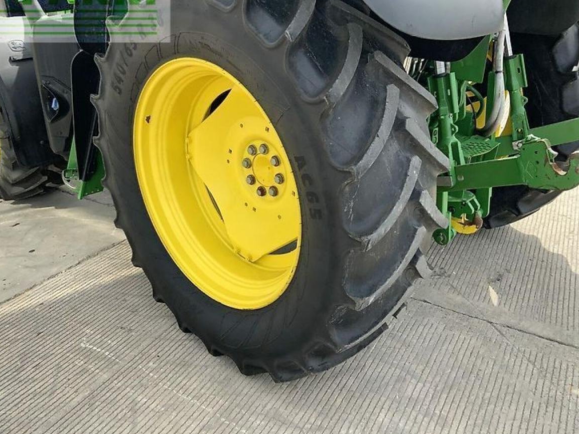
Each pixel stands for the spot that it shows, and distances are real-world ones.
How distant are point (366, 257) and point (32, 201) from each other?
2897 millimetres

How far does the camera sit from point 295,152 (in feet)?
4.76

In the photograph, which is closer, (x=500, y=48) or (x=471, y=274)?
(x=500, y=48)

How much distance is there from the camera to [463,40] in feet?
5.50

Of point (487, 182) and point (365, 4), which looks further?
point (487, 182)

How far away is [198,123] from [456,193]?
105 cm

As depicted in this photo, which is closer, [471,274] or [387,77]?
[387,77]

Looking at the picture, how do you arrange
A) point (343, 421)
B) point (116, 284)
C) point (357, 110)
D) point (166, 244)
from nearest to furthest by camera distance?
point (357, 110)
point (343, 421)
point (166, 244)
point (116, 284)

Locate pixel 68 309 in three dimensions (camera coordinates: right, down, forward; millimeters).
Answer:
(-985, 413, 2399)

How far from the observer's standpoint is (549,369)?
206 cm

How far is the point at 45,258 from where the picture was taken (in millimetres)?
2854

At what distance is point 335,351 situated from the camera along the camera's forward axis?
5.30 feet

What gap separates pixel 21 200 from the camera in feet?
11.8

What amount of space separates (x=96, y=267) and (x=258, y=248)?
1.09 meters

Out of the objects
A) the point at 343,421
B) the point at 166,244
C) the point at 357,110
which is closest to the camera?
the point at 357,110

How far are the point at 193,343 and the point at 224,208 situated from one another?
0.56 meters

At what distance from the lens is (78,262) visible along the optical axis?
9.17ft

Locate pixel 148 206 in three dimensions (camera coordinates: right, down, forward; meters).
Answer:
(-0.56, -0.04, 2.14)

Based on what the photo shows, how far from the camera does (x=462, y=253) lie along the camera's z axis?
280 cm

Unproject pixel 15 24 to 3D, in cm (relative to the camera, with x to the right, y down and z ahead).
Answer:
(-156, -110, 304)

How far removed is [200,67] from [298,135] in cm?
50

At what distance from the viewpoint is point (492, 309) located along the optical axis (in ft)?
7.81

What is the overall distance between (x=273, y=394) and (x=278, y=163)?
82 centimetres
